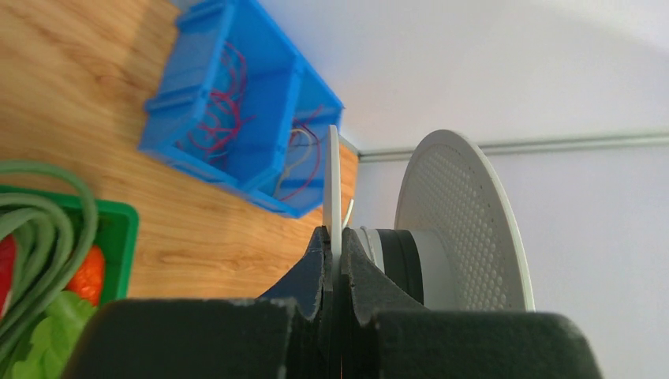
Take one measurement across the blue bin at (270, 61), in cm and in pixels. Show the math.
Actual span ≈ 24.8 cm
Edges: (221, 187), (279, 28)
Apparent span = sqrt((279 - 221)^2 + (187 - 28)^2) = 169 px
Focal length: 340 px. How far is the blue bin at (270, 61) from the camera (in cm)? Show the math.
Depth = focal length * actual span / apparent span = 340 * 24.8 / 169 = 49.9 cm
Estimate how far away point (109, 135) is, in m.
0.399
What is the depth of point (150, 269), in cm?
44.1
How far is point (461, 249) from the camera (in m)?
0.156
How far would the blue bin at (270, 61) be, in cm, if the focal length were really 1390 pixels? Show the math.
Depth = focal length * actual span / apparent span = 1390 * 24.8 / 169 = 204.0 cm
